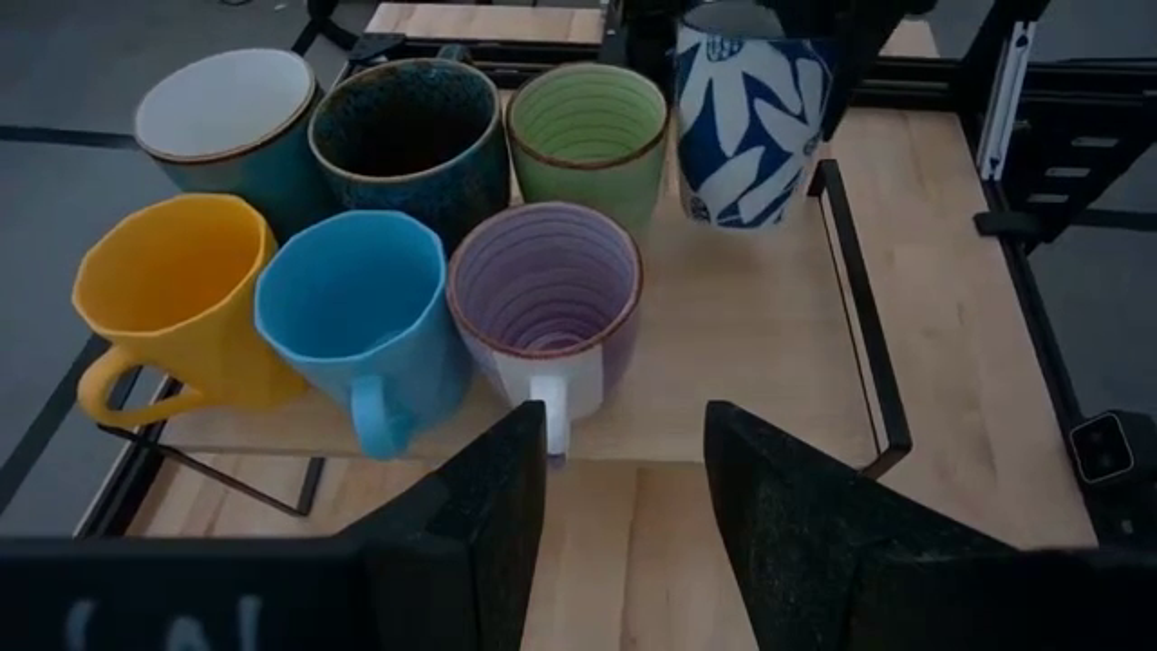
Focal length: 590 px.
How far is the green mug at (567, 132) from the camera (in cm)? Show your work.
Actual span ≈ 8.8 cm
Edges: (507, 113), (664, 163)
Span in pixels = √((664 - 507)² + (163 - 113)²) = 165 px
Depth = focal length · actual span / span in pixels = 590 · 8.8 / 165 = 31.5 cm
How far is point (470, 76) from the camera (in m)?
0.321
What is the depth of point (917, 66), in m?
0.680
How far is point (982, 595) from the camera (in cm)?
4.4
